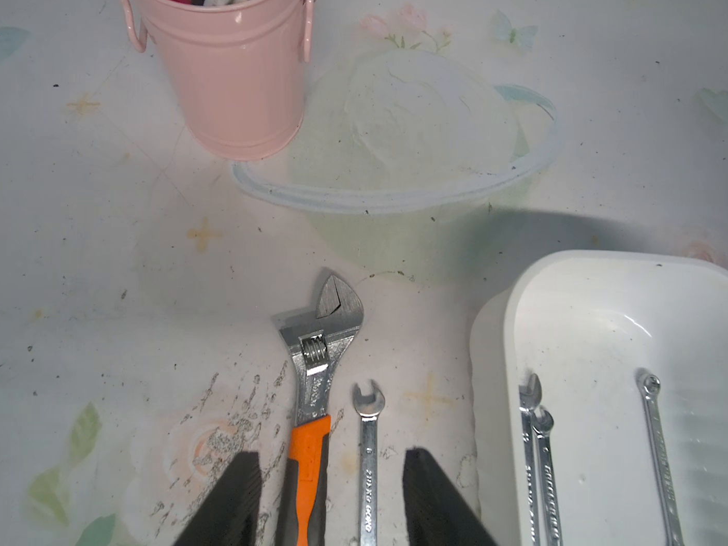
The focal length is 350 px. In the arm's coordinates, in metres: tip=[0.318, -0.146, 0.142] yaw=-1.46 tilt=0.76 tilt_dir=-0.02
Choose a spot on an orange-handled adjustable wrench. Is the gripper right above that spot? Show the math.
Orange-handled adjustable wrench: pixel (313, 398)
Spot straight below the gripper: (307, 406)
Gap right in the image ~ 0.005 m
Gap up in the image ~ 0.005 m
Image right, in the arm's axes = (cos(yaw), sin(yaw)) = (cos(-1.46), sin(-1.46)) = (0.111, -0.994)
Image up, in the arm's axes = (-sin(yaw), cos(yaw)) = (0.994, 0.111)
Move = gap right * image right + gap up * image up = 0.005 * (0.111, -0.994) + 0.005 * (0.994, 0.111) = (0.006, -0.004) m
Goal = tip + move = (0.318, -0.146) + (0.006, -0.004) = (0.324, -0.150) m
Distance to move = sqrt(0.006**2 + (-0.004)**2) = 0.007 m
Lined up (within 0.02 m)? 0.007 < 0.02, so yes
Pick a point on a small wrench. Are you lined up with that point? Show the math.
Small wrench: pixel (368, 441)
Spot straight below the gripper: (307, 406)
Gap right in the image ~ 0.039 m
Gap up in the image ~ -0.020 m
Image right, in the arm's axes = (cos(yaw), sin(yaw)) = (cos(-1.46), sin(-1.46)) = (0.111, -0.994)
Image up, in the arm's axes = (-sin(yaw), cos(yaw)) = (0.994, 0.111)
Move = gap right * image right + gap up * image up = 0.039 * (0.111, -0.994) + (-0.020) * (0.994, 0.111) = (-0.016, -0.041) m
Goal = tip + move = (0.318, -0.146) + (-0.016, -0.041) = (0.302, -0.187) m
Distance to move = sqrt((-0.016)**2 + (-0.041)**2) = 0.044 m
Lined up (within 0.02 m)? 0.044 >= 0.02, so no
